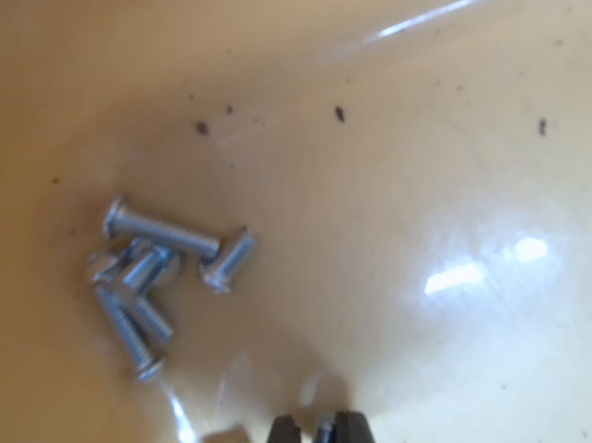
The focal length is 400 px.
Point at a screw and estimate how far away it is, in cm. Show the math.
Position in the image: (219, 270)
Edge pixels: (207, 285), (255, 237)
Span in the image = √((255 − 207)² + (285 − 237)²) = 68 px
Physical span ≈ 1.5 cm
Depth = focal length × physical span / span in the image = 400 × 1.5 / 68 = 8.8 cm
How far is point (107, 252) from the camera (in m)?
0.089
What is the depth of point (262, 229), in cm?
8.7
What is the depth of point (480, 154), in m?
0.081
